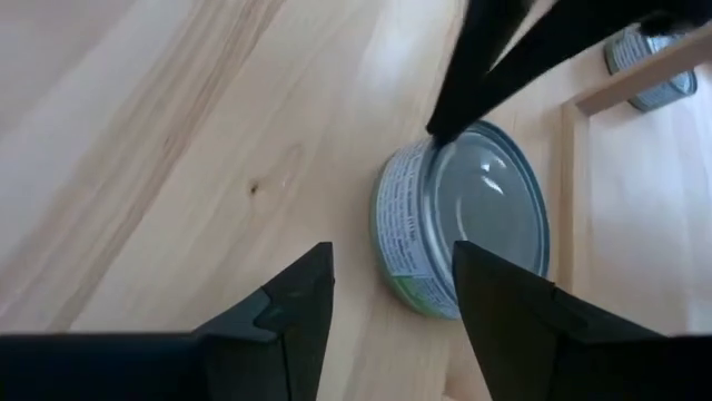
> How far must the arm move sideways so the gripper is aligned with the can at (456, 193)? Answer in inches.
right 1.2in
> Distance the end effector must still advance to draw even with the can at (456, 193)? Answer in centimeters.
approximately 4.2cm
